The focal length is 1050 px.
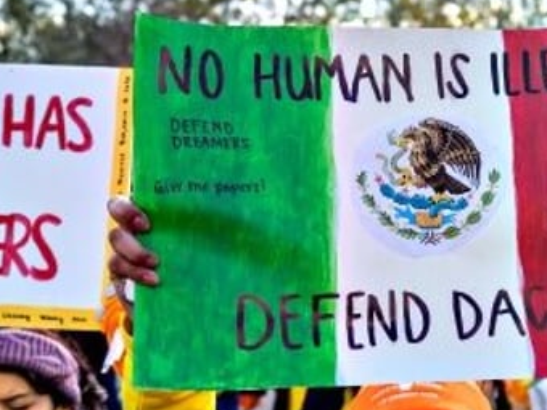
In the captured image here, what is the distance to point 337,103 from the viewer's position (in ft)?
5.49

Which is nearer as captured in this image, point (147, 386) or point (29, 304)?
point (147, 386)

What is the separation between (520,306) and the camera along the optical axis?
1621 millimetres

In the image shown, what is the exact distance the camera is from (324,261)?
5.40ft

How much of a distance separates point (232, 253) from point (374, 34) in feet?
1.37

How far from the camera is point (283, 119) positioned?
1663 mm

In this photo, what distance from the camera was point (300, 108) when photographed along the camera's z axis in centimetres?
167

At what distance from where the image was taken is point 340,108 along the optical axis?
1672 mm

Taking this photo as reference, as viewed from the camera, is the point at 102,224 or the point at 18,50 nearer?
the point at 102,224

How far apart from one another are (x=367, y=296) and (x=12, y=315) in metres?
1.08

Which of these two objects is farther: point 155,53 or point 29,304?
point 29,304

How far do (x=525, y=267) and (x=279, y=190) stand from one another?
1.33 feet

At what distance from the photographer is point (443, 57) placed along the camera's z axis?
1690 millimetres

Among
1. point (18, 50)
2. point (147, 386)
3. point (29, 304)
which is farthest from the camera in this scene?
point (18, 50)

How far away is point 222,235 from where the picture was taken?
5.34 feet

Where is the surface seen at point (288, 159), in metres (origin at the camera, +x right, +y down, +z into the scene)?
(0.03, -0.07, 1.66)

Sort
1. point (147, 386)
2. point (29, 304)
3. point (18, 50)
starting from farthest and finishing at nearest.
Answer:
point (18, 50)
point (29, 304)
point (147, 386)

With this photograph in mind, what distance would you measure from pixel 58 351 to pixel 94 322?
0.42 meters

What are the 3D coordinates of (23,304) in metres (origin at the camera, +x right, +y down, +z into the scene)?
(-0.55, 0.23, 2.43)

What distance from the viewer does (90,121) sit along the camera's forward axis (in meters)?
2.55

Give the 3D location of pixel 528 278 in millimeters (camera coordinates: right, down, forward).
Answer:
(402, 115, 1623)

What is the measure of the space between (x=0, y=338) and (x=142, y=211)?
123cm

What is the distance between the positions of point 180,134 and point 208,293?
0.24 m
